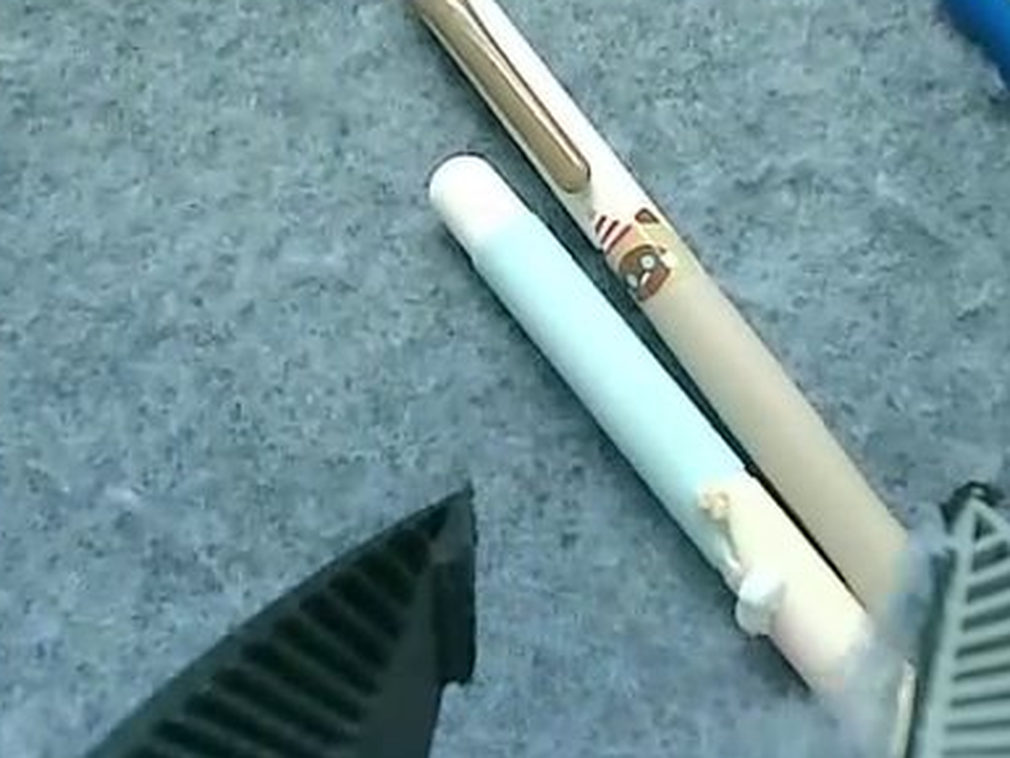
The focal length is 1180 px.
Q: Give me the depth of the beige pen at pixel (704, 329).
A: ~16.5 cm
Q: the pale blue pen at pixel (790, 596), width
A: ~1.2 cm
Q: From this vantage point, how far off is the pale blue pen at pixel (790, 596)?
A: ~15.5 cm
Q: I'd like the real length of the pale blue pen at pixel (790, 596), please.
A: ~9.1 cm
